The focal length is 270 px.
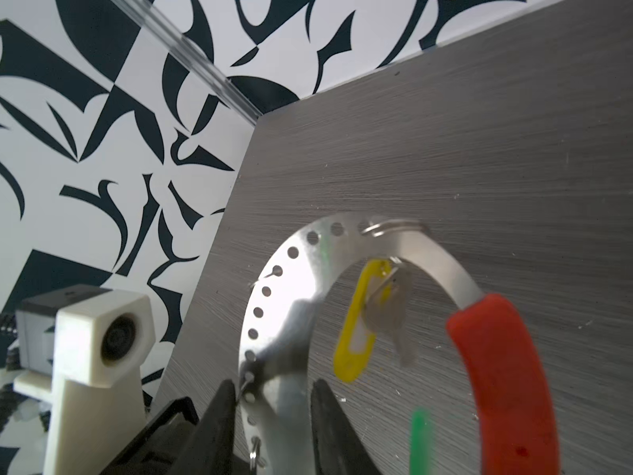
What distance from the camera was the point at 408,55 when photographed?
1.512ft

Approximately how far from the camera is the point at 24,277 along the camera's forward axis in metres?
0.39

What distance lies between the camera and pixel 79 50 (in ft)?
1.39

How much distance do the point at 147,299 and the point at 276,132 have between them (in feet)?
1.75

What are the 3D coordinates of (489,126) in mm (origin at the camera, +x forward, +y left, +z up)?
(322, -182, 112)

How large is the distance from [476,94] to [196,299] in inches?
22.14

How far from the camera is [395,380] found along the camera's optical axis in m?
0.28

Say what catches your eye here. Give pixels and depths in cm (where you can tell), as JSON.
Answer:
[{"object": "green key tag", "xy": [420, 439], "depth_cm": 24.4}, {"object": "red sleeve", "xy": [503, 370], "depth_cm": 8.0}, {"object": "yellow key tag", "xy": [358, 333]}, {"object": "keyring", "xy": [282, 279]}]

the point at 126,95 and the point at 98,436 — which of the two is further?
the point at 126,95

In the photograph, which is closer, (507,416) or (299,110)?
(507,416)

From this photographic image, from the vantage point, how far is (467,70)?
0.36m

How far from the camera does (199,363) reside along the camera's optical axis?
46.4 centimetres

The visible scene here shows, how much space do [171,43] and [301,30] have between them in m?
0.29

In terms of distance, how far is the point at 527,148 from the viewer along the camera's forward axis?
29.4cm

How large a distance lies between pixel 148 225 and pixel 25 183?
0.687 ft

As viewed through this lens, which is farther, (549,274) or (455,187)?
(455,187)

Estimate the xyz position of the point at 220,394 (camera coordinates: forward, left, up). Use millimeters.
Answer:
(80, 30, -46)

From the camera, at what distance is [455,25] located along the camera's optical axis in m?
0.41
